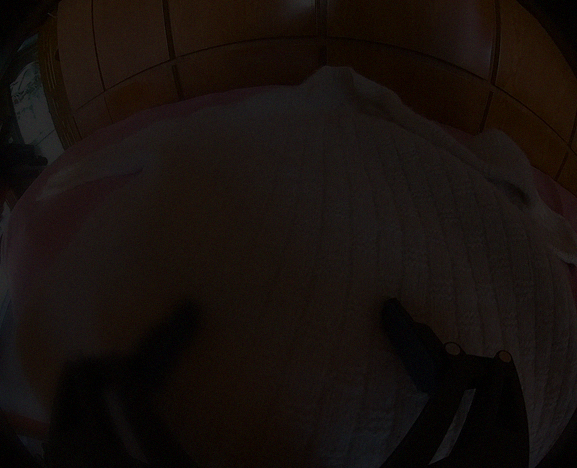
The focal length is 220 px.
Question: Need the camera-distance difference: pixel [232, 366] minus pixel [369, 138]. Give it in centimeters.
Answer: -9.0

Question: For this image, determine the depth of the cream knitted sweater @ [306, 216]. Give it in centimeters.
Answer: 12.8

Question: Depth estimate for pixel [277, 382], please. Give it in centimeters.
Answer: 7.7

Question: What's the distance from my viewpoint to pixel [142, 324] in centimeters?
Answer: 8.8

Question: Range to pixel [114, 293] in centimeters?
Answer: 9.5

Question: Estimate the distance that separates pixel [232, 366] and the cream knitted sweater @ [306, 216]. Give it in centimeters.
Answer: 8.9

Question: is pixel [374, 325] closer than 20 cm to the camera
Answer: yes

